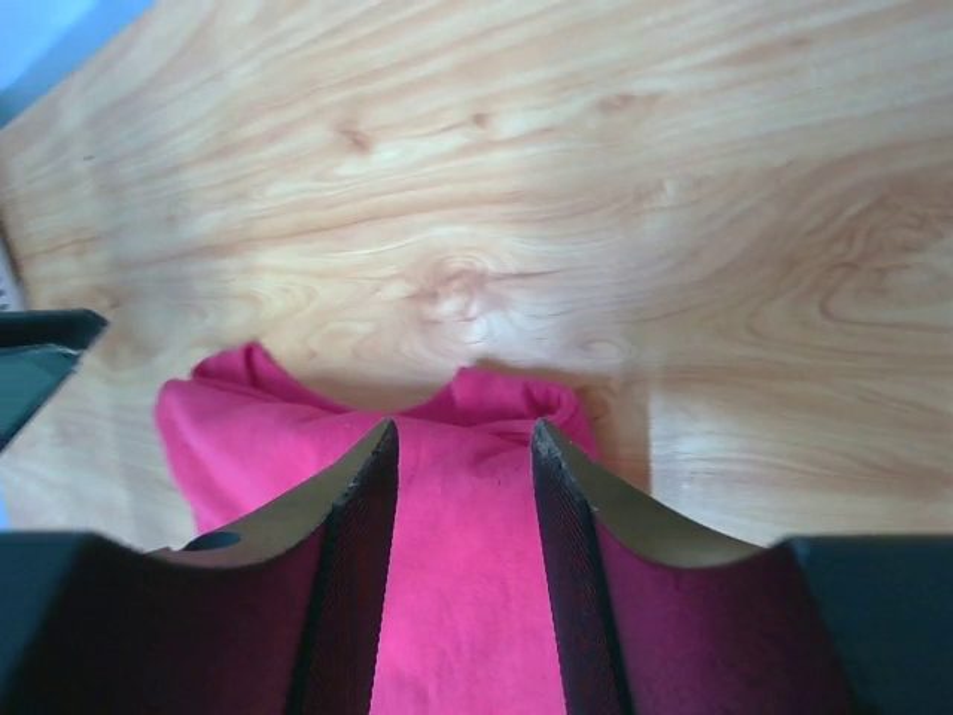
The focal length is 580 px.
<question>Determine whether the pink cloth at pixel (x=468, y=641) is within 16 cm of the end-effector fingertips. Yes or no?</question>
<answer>yes</answer>
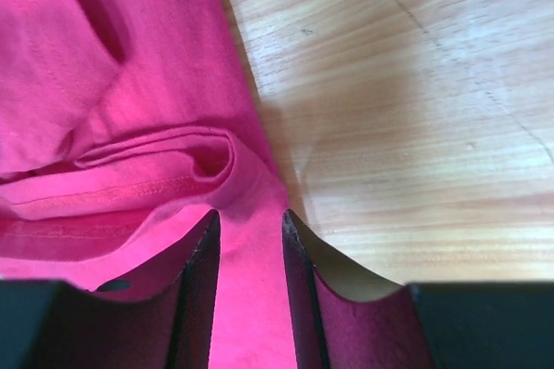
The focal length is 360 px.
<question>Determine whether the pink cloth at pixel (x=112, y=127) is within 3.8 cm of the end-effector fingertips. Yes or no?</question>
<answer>no</answer>
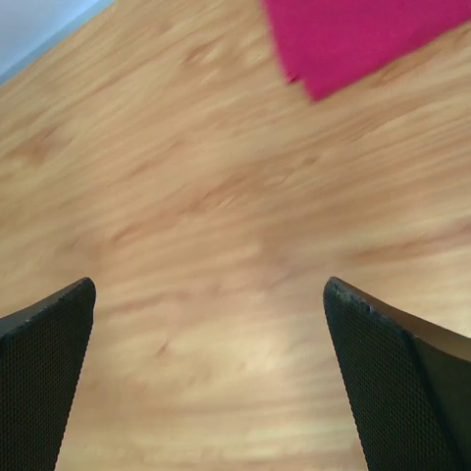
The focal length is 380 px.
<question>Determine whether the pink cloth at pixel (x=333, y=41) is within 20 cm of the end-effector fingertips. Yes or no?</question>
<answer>no</answer>
